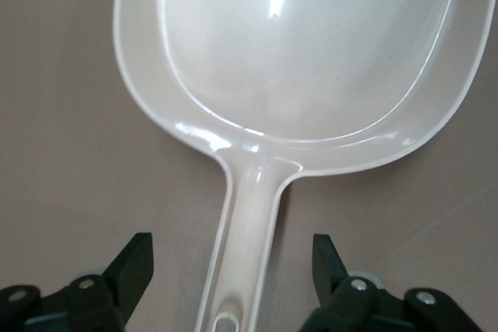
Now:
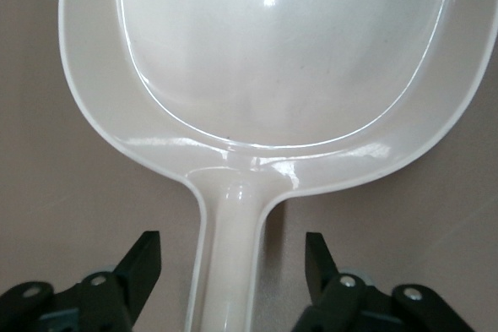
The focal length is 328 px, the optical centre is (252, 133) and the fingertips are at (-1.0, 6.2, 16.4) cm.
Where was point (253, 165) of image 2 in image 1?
[268, 152]
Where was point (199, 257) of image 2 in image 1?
[222, 227]
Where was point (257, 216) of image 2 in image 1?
[273, 191]
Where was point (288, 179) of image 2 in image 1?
[300, 162]
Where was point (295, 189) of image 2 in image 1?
[306, 170]
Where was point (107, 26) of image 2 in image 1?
[149, 20]
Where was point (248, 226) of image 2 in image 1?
[264, 201]
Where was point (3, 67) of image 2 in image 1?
[47, 47]
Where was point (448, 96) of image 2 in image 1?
[437, 107]
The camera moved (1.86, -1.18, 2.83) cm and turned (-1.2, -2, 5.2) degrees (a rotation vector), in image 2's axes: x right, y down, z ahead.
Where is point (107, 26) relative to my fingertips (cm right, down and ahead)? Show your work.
Same point in image 1: (149, 20)
Lens distortion: small
With the camera's turn undone = (149, 20) rotated by (1.2, 2, -5.2) degrees = (151, 23)
Disparity in x = 151 - 107 = 44 px
Pixels from centre = 151 - 252 = -101 px
Depth = (focal length * move right - pixels from centre * move ahead) / disparity = (328 * 1.86 - (-101) * 2.83) / 44 = (610.08 - (-285.83)) / 44 = 895.91 / 44 = 20.4 cm
Right of the camera = (x - centre x) * depth / focal length = (107 - 252) * 20.4 / 328 = -9.0 cm
Down from the camera = (y - centre y) * depth / focal length = (26 - 133) * 20.4 / 328 = -6.7 cm
Offset = (right, down, depth) - fingertips = (-9.0, -6.7, 20.4) - (-1.0, 6.2, 16.4) = (-8.0, -12.9, 4.0) cm
Between the fingers? no
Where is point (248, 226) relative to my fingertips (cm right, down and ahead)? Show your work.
Same point in image 1: (264, 201)
Lens distortion: small
With the camera's turn undone = (264, 201) rotated by (1.2, 2, -5.2) degrees = (281, 192)
Disparity in y = 192 - 226 = -34 px
Pixels from centre = 192 - 133 = 59 px
Depth = (focal length * move down - pixels from centre * move ahead) / disparity = (328 * (-1.18) - 59 * 2.83) / (-34) = (-387.04 - 166.97) / (-34) = -554.01 / (-34) = 16.3 cm
Right of the camera = (x - centre x) * depth / focal length = (248 - 252) * 16.3 / 328 = -0.2 cm
Down from the camera = (y - centre y) * depth / focal length = (226 - 133) * 16.3 / 328 = 4.6 cm
Offset = (right, down, depth) - fingertips = (-0.2, 4.6, 16.3) - (-1.0, 6.2, 16.4) = (0.8, -1.6, -0.1) cm
Between the fingers? maybe
